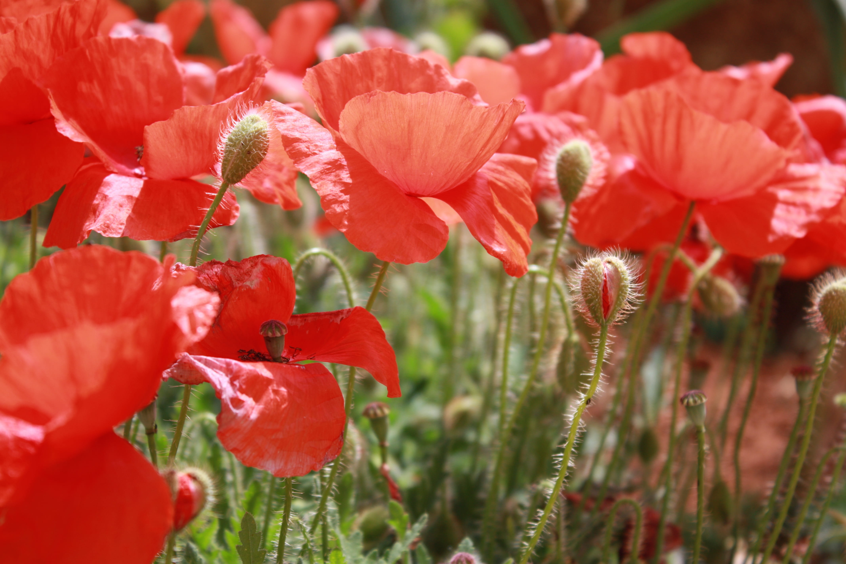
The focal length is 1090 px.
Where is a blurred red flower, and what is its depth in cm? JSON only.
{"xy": [288, 389], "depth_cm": 27.3}
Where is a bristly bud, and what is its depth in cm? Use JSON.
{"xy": [606, 287], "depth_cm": 30.0}
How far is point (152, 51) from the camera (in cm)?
32.8
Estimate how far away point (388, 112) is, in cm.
29.7
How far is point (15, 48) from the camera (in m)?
0.305
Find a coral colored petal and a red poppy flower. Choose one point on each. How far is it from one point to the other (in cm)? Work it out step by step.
Coral colored petal: pixel (134, 209), depth ≈ 30.5 cm
Red poppy flower: pixel (428, 166), depth ≈ 30.5 cm
Offset in the image plane ≈ 8.3 cm
Depth offset = 30.5 - 30.5 = 0.0 cm
Total distance = √(offset in the image plane² + depth offset²) = √(8.3² + 0.0²) = 8.3 cm
